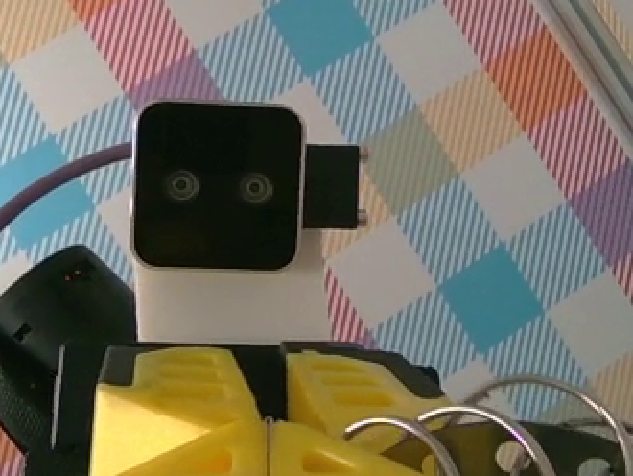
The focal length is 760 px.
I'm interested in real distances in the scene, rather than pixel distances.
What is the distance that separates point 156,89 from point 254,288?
2.074 feet

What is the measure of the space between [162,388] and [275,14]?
28.42 inches

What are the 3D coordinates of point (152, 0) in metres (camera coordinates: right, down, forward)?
(-0.175, -0.253, 0.777)

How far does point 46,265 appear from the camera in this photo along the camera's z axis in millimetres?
252

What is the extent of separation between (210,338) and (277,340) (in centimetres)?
1.7

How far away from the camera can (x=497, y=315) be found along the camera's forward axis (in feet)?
2.74

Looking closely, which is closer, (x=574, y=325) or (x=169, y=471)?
(x=169, y=471)

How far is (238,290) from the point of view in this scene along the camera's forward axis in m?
0.19

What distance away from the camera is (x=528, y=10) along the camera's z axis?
0.84 m

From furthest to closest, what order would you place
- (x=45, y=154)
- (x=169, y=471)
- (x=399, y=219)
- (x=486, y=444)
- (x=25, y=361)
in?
(x=399, y=219)
(x=45, y=154)
(x=25, y=361)
(x=486, y=444)
(x=169, y=471)

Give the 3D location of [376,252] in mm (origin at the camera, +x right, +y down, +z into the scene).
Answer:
(63, 14, 814)

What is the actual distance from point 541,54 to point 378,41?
0.18 metres

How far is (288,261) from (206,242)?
0.069 ft

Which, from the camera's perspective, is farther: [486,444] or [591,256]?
[591,256]

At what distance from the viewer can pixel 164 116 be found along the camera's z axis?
0.587 ft

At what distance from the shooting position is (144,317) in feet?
0.61

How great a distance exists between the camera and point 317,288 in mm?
192

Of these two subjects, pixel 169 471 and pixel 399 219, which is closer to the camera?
pixel 169 471

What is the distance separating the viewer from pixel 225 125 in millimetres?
182

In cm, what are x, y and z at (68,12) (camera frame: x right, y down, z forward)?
(-26.2, -23.8, 76.3)

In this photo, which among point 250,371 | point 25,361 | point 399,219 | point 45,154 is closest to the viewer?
point 250,371

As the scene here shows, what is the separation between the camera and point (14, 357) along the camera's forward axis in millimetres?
246

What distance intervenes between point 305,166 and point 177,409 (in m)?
0.09
